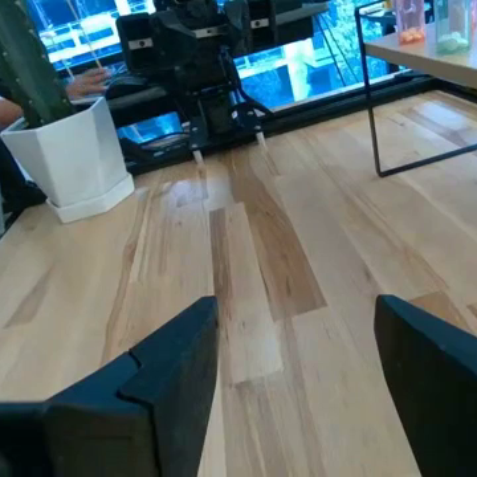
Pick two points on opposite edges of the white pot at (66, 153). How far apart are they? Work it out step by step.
Actual size ≈ 13.6 cm
Edges: (55, 122), (86, 216)
Size in the image = √((86 − 55)² + (216 − 122)²) = 99 px
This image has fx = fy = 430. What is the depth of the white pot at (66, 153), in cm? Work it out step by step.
Distance = focal length × actual size ÷ size in the image = 430 × 13.6 ÷ 99 = 59.1 cm
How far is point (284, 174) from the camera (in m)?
0.57
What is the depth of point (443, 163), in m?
0.49
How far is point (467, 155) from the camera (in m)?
0.49
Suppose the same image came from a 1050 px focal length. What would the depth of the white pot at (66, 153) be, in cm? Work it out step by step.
Distance = focal length × actual size ÷ size in the image = 1050 × 13.6 ÷ 99 = 144.2 cm
